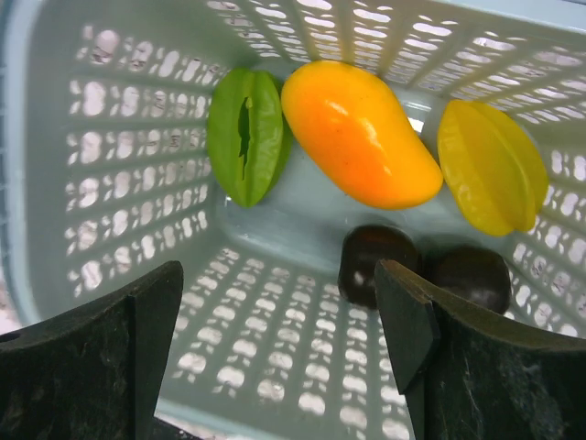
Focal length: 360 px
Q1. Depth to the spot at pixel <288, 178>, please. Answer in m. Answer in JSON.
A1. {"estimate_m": 0.299}

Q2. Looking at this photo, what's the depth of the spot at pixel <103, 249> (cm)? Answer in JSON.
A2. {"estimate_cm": 19.2}

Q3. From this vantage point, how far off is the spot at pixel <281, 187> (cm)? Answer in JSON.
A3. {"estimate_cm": 30.2}

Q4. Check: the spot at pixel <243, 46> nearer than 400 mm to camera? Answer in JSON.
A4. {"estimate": true}

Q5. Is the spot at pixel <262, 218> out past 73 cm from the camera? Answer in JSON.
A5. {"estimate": false}

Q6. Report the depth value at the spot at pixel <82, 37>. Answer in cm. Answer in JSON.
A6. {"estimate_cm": 13.8}

